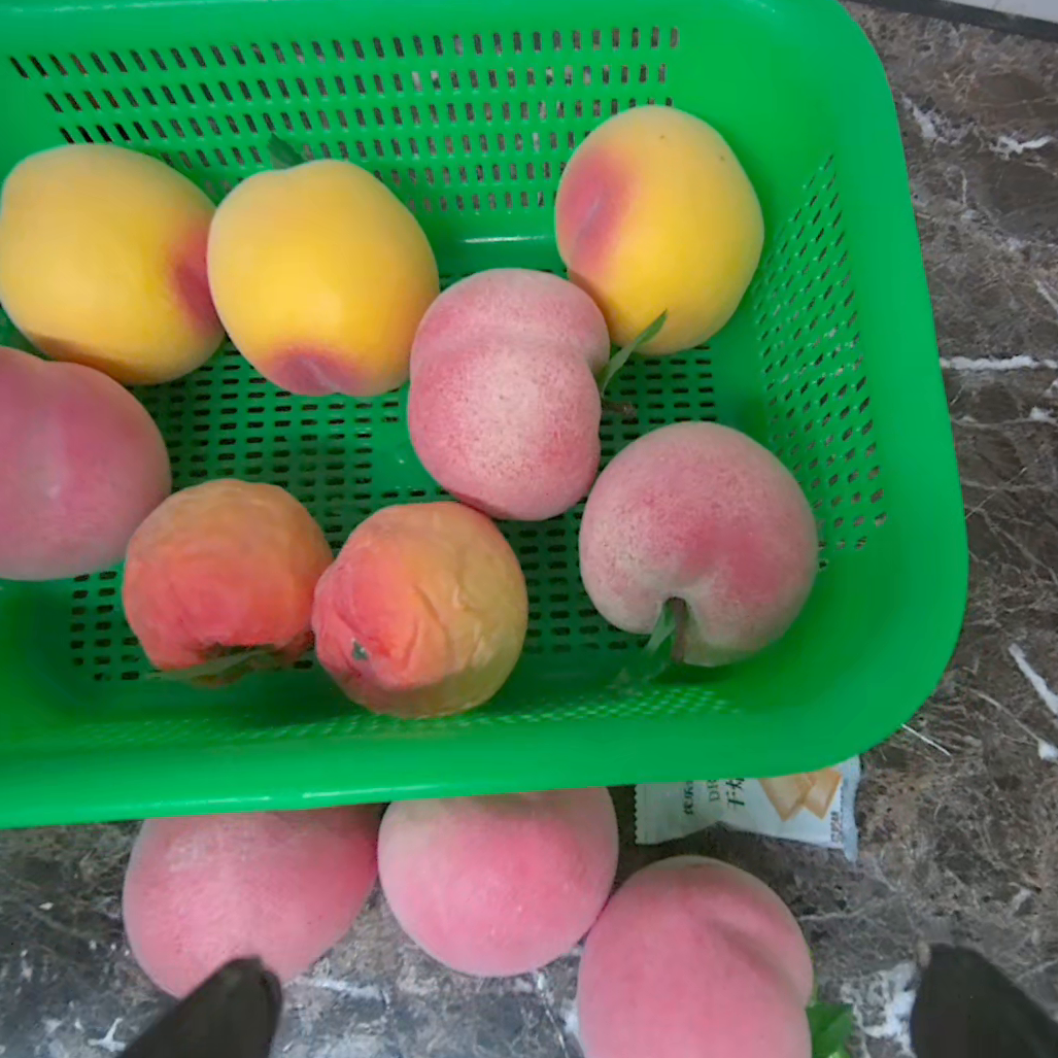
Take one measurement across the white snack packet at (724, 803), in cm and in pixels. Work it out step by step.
Actual span ~ 8.2 cm
Edges: (636, 800), (853, 809)
Span in pixels = sqrt((853 - 636)**2 + (809 - 800)**2) = 217 px
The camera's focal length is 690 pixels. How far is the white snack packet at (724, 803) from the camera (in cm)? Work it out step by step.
Distance from the camera = focal length * actual span / span in pixels = 690 * 8.2 / 217 = 26.1 cm
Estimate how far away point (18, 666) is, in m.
0.272
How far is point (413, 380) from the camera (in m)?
0.243
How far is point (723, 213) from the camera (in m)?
0.248
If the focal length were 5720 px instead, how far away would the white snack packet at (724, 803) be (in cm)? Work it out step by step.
Distance from the camera = focal length * actual span / span in pixels = 5720 * 8.2 / 217 = 216.1 cm
